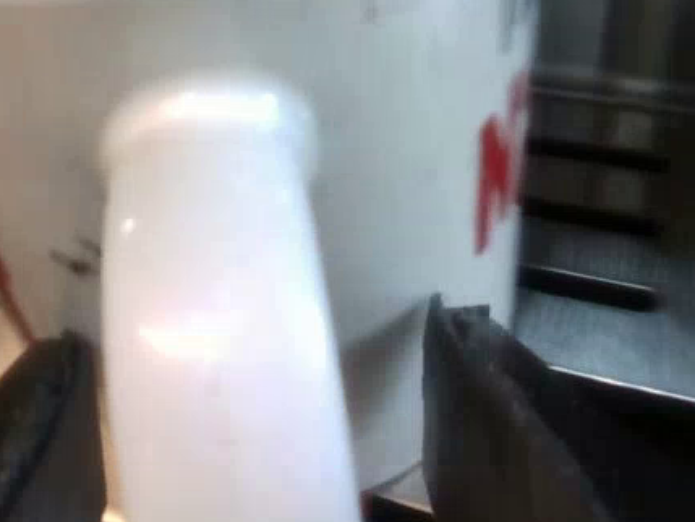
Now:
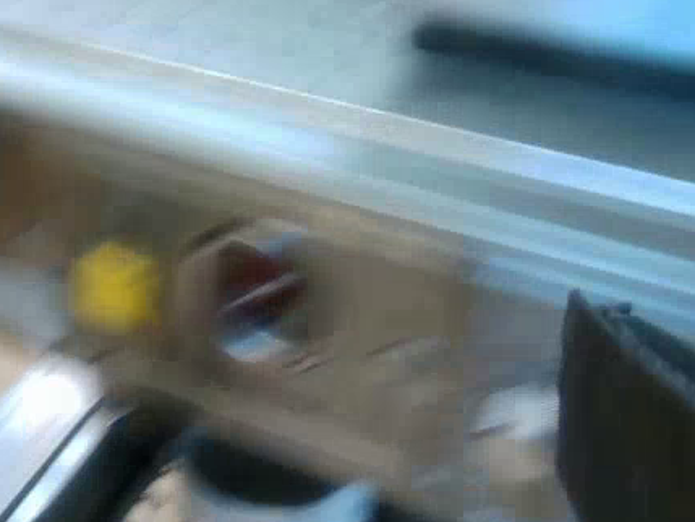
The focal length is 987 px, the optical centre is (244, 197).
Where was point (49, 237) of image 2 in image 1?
out of view
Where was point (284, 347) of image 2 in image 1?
out of view
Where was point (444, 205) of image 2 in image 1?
out of view
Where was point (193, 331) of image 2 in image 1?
out of view
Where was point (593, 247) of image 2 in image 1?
out of view
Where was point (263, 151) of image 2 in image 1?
out of view
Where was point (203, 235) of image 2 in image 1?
out of view
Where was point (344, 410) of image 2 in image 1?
out of view
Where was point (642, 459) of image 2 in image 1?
on the gripper
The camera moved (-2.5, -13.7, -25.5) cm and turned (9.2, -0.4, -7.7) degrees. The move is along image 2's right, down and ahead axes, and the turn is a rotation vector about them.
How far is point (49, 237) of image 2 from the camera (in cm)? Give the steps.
In image 1: out of view, so can't triangulate
Depth ≈ 28.2 cm
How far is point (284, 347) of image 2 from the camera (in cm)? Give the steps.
In image 1: out of view, so can't triangulate
Depth ≈ 26.2 cm
